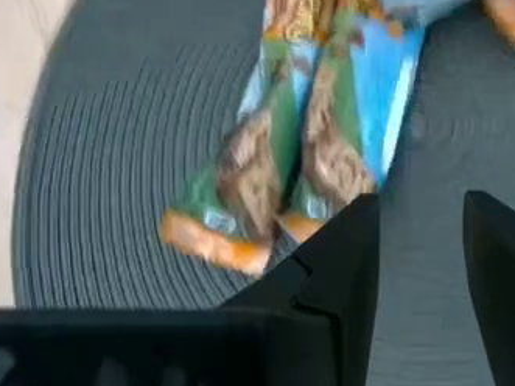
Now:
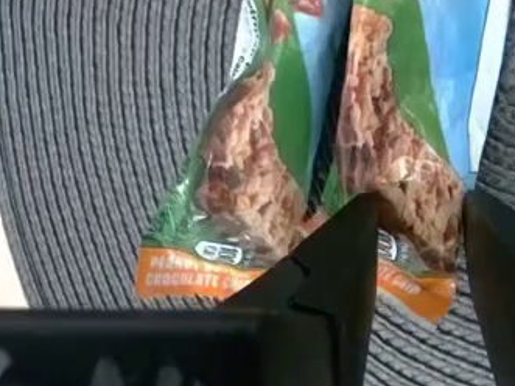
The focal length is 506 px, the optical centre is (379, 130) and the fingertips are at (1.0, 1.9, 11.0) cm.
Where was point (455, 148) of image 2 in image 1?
[369, 151]
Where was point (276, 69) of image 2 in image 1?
[277, 100]
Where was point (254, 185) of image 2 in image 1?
[253, 173]
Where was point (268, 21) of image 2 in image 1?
[273, 77]
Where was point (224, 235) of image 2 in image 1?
[227, 208]
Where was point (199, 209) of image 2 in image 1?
[214, 187]
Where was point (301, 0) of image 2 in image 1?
[296, 66]
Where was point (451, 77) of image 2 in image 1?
[369, 113]
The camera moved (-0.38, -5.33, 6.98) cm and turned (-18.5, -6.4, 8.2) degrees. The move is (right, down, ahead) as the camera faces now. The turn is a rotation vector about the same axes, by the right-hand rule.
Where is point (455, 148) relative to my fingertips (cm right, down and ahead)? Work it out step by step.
Match in image 1: (369, 151)
Lens distortion: small
With the camera's turn undone = (369, 151) rotated by (18.5, 6.4, -8.2) degrees = (418, -19)
Disparity in y = -19 - 148 = -167 px
Pixels from centre = -19 - 130 = -149 px
Depth = (focal length × move down - pixels from centre × move ahead) / disparity = (506 × (-5.33) - (-149) × 6.98) / (-167) = (-2696.98 - (-1040.02)) / (-167) = -1656.96 / (-167) = 9.9 cm
Right of the camera = (x - centre x) × depth / focal length = (455 - 379) × 9.9 / 506 = 1.5 cm
Down from the camera = (y - centre y) × depth / focal length = (148 - 130) × 9.9 / 506 = 0.4 cm
From the fingertips = (right, down, depth) - fingertips = (1.5, 0.4, 9.9) - (1.0, 1.9, 11.0) = (0.5, -1.5, -1.1) cm
Would the fingertips close on that exact spot? maybe
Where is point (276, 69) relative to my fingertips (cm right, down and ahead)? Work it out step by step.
Match in image 1: (277, 100)
Lens distortion: small
With the camera's turn undone = (277, 100) rotated by (18.5, 6.4, -8.2) degrees = (314, -59)
Disparity in y = -59 - 69 = -128 px
Pixels from centre = -59 - 130 = -189 px
Depth = (focal length × move down - pixels from centre × move ahead) / disparity = (506 × (-5.33) - (-189) × 6.98) / (-128) = (-2696.98 - (-1319.22)) / (-128) = -1377.76 / (-128) = 10.8 cm
Right of the camera = (x - centre x) × depth / focal length = (276 - 379) × 10.8 / 506 = -2.2 cm
Down from the camera = (y - centre y) × depth / focal length = (69 - 130) × 10.8 / 506 = -1.3 cm
From the fingertips = (right, down, depth) - fingertips = (-2.2, -1.3, 10.8) - (1.0, 1.9, 11.0) = (-3.2, -3.2, -0.2) cm
Would the fingertips close on that exact spot? no
